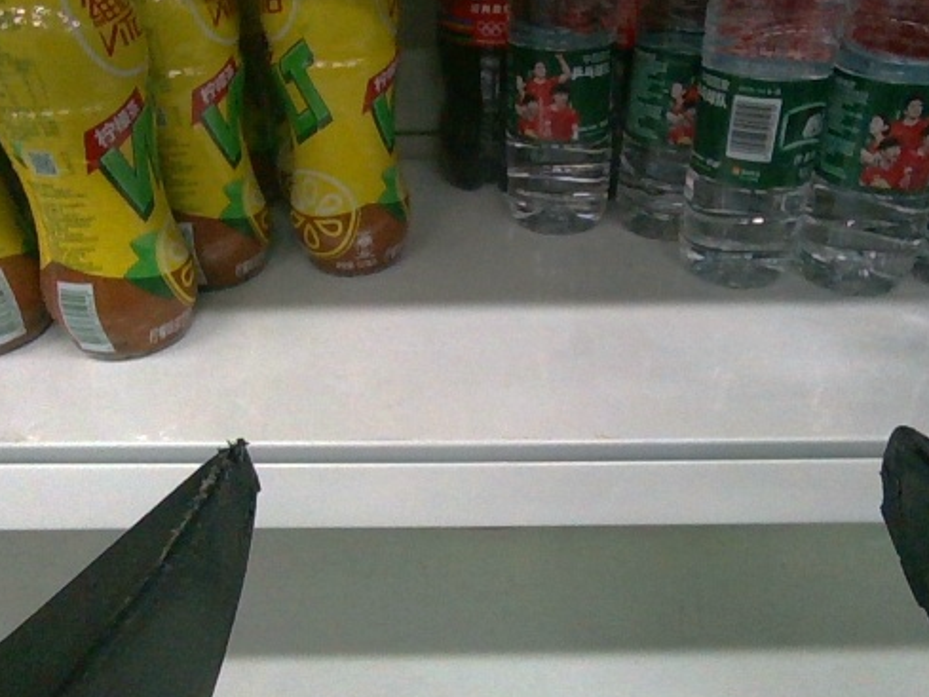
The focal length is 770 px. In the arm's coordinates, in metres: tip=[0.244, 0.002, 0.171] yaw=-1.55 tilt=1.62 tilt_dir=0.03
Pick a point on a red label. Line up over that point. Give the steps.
Red label: pixel (475, 23)
Going straight down, the gripper lands: below the picture
Gap right in the picture ≈ -0.020 m
Gap up in the picture ≈ 0.421 m
Picture right, in the arm's axes = (cos(yaw), sin(yaw)) = (cos(-1.55), sin(-1.55)) = (0.021, -1.000)
Picture up, in the arm's axes = (-sin(yaw), cos(yaw)) = (1.000, 0.021)
Move = gap right * picture right + gap up * picture up = -0.020 * (0.021, -1.000) + 0.421 * (1.000, 0.021) = (0.421, 0.029) m
Goal = tip + move = (0.244, 0.002) + (0.421, 0.029) = (0.665, 0.031) m
Distance to move = sqrt(0.421^2 + 0.029^2) = 0.422 m
Lined up before moving (within 0.02 m)? 0.422 >= 0.02, so no
